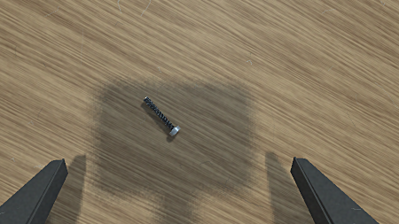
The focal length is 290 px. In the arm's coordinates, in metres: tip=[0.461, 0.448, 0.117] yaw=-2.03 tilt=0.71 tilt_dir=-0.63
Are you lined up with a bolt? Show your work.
Bolt: pixel (162, 117)
Spot straight below the gripper: (169, 163)
Offset right in the picture ≈ -0.005 m
Offset up in the picture ≈ 0.021 m
Picture right, in the arm's axes = (cos(yaw), sin(yaw)) = (cos(-2.03), sin(-2.03)) = (-0.443, -0.896)
Picture up, in the arm's axes = (-sin(yaw), cos(yaw)) = (0.896, -0.443)
Move = offset right * picture right + offset up * picture up = -0.005 * (-0.443, -0.896) + 0.021 * (0.896, -0.443) = (0.021, -0.005) m
Target = tip + move = (0.461, 0.448) + (0.021, -0.005) = (0.482, 0.443) m
Length of the move = sqrt(0.021^2 + (-0.005)^2) = 0.022 m
Lined up (within 0.02 m)? 0.022 >= 0.02, so no
